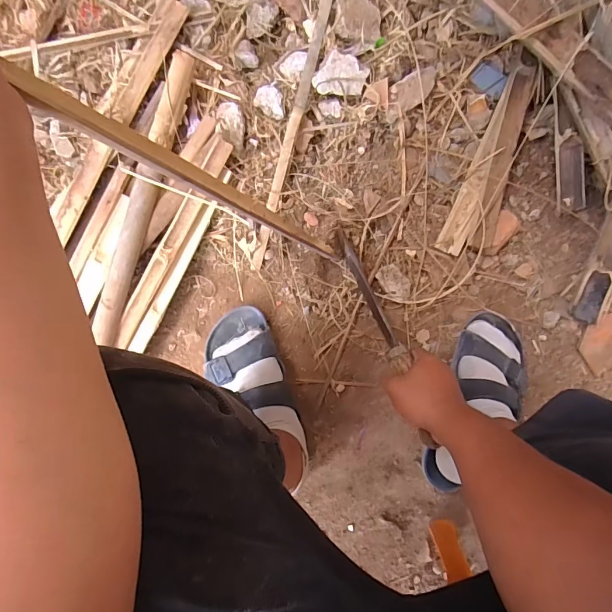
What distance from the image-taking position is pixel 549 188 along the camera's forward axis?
685mm

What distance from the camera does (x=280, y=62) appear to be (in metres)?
0.640

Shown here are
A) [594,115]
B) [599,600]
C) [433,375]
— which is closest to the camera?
[599,600]

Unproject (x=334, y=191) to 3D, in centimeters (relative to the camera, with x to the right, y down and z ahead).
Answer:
(4.6, -18.0, 65.0)

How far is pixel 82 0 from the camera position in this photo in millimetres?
629

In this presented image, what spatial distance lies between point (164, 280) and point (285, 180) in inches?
9.20

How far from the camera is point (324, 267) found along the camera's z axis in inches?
25.57

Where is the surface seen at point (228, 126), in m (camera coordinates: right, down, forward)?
(-0.115, -0.265, 0.609)

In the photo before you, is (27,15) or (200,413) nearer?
(200,413)

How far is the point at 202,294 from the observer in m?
0.644

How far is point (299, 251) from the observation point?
64.7cm

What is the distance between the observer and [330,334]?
0.639m

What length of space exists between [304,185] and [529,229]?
369 mm

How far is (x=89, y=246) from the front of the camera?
1.912 feet

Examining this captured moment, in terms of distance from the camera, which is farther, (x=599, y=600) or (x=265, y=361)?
(x=265, y=361)

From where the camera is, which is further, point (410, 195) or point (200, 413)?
point (410, 195)

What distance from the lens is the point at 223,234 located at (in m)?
0.628

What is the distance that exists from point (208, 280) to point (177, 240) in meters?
0.079

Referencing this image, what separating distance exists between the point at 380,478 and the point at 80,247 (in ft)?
1.850

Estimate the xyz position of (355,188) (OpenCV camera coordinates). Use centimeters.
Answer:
(7.8, -18.6, 65.3)

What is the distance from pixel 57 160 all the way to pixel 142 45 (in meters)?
0.216

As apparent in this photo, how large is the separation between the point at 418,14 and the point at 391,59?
0.099 metres

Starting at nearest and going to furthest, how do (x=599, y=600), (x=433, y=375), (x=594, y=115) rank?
1. (x=599, y=600)
2. (x=433, y=375)
3. (x=594, y=115)
